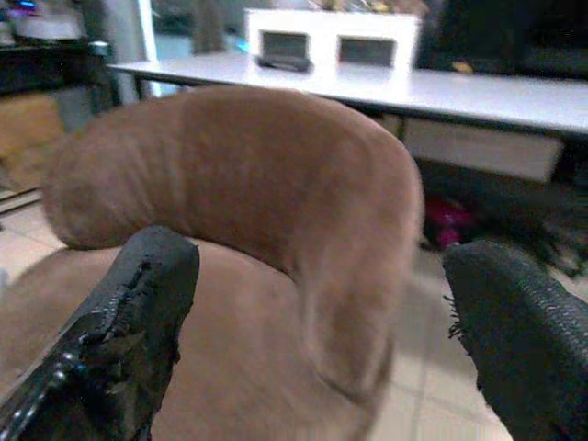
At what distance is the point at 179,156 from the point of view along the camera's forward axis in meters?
0.882

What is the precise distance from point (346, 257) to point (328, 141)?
27.8 cm

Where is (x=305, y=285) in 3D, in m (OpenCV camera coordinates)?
(0.022, 0.127, 0.688)

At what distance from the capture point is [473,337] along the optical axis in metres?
0.092

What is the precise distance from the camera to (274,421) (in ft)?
1.721

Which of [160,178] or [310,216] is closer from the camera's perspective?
[310,216]

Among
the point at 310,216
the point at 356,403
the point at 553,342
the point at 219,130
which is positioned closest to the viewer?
the point at 553,342

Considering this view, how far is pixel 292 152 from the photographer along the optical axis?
77.3 cm

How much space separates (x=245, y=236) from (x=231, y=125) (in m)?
0.256

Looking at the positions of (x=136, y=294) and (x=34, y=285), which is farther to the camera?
(x=34, y=285)

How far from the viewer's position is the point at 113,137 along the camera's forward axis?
33.80 inches

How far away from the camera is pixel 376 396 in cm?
60.3

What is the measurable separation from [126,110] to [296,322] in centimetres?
63.5

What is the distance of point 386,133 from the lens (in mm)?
713

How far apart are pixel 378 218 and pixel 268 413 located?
324 mm

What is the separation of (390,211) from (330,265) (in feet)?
0.397

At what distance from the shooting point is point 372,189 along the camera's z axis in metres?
0.599

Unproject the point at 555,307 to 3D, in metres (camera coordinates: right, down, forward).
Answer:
(0.048, 0.017, 0.068)

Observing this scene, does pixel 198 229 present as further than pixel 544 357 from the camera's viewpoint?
Yes

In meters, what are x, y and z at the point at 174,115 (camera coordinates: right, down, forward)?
(-0.285, -0.242, 0.890)

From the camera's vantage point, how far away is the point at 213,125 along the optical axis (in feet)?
2.840

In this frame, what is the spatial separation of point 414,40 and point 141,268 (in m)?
1.493

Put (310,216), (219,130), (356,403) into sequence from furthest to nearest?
(219,130) > (310,216) > (356,403)
